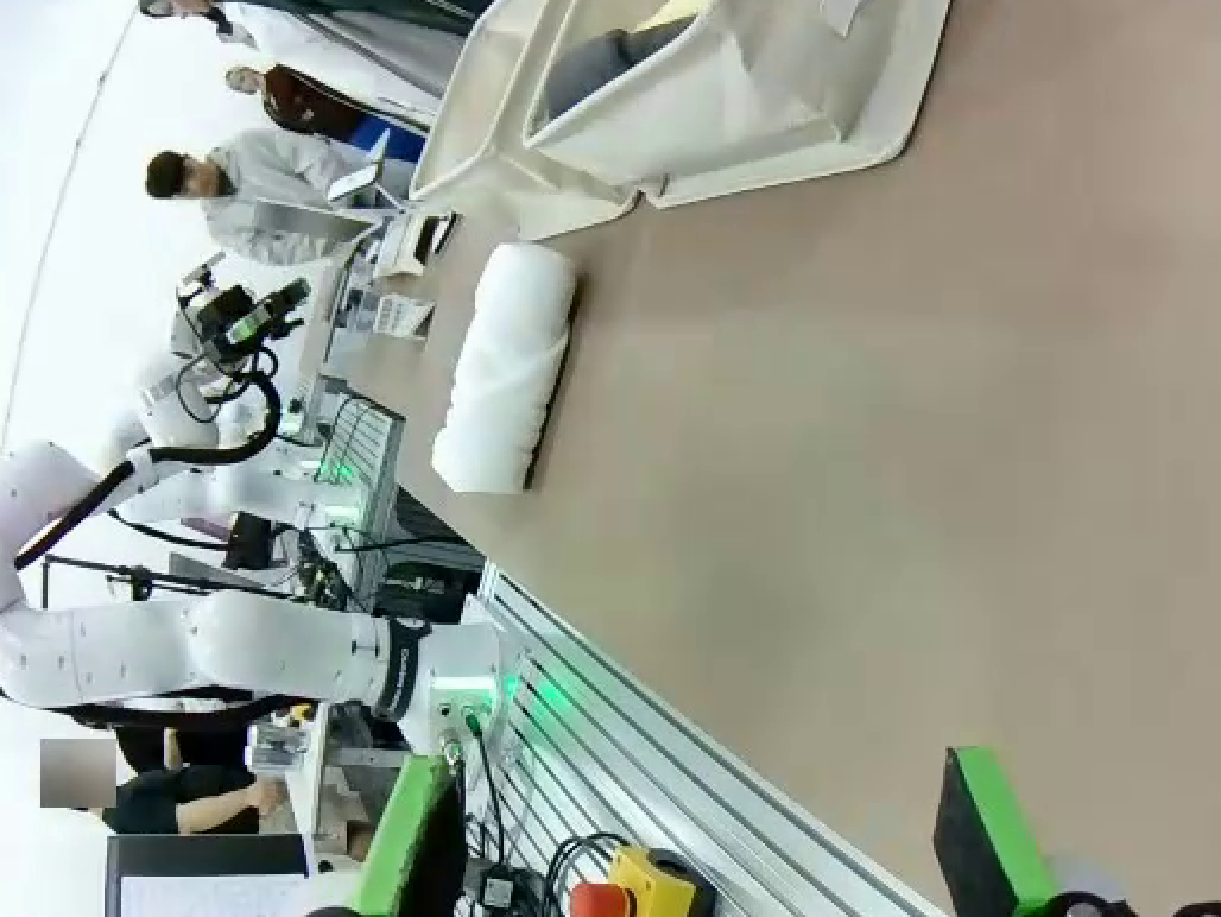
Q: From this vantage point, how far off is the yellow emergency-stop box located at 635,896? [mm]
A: 646 millimetres
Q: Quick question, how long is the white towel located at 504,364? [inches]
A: 8.2 inches
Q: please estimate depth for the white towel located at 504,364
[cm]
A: 67.6 centimetres
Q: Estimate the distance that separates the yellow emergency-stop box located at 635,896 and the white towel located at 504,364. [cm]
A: 44.0 centimetres
